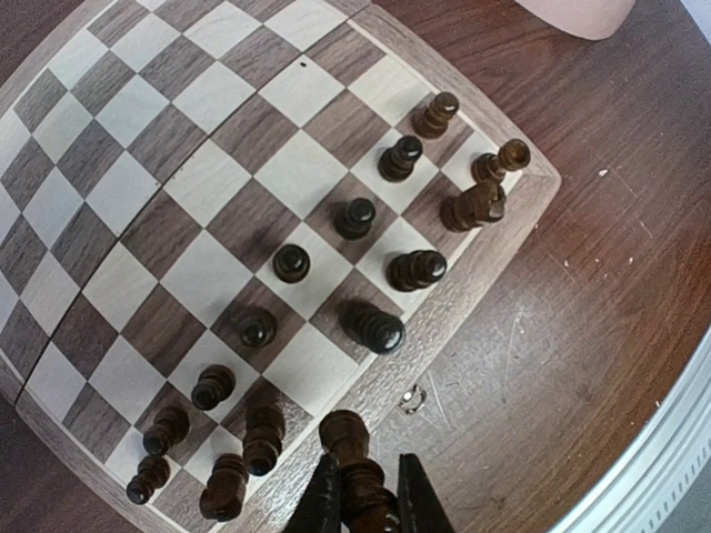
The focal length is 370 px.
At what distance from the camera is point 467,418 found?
192mm

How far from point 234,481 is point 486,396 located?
137 millimetres

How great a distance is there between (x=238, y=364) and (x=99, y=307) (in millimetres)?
70

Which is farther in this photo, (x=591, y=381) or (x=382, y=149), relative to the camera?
(x=591, y=381)

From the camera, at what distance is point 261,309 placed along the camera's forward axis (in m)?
0.15

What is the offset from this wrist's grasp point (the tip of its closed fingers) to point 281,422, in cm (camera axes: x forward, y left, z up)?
(5.6, 3.7, -0.9)

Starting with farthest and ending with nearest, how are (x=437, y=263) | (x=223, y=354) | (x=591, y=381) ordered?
(x=591, y=381), (x=223, y=354), (x=437, y=263)

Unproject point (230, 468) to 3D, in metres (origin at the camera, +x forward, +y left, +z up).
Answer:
(0.138, 0.057, -0.081)

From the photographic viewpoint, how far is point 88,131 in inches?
5.48

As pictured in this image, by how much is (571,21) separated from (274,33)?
0.22 metres

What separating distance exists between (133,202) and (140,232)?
14 mm

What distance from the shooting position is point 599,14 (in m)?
0.20

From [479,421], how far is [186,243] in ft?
0.58

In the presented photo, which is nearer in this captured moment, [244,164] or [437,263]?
[437,263]

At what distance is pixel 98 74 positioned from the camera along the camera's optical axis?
0.14 m

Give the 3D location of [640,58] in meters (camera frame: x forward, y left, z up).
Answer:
(0.236, -0.250, 0.199)

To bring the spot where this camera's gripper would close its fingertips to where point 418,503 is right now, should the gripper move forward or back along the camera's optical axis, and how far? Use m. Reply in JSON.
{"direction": "back", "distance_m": 0.024}

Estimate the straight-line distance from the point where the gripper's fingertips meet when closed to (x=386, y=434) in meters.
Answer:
0.10

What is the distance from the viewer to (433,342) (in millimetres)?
166

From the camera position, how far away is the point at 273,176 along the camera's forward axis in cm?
15.5

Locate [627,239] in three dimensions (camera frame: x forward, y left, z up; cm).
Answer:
(21.8, -18.3, 2.7)

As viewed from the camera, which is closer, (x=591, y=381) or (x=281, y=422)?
(x=281, y=422)

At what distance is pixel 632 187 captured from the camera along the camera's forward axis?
22.2 centimetres

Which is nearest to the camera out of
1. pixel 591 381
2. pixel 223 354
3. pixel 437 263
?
pixel 437 263

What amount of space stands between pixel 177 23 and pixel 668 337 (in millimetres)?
388

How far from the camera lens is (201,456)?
0.14 metres

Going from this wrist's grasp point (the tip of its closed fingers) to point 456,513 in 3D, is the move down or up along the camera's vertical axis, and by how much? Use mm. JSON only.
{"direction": "down", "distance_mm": 88}
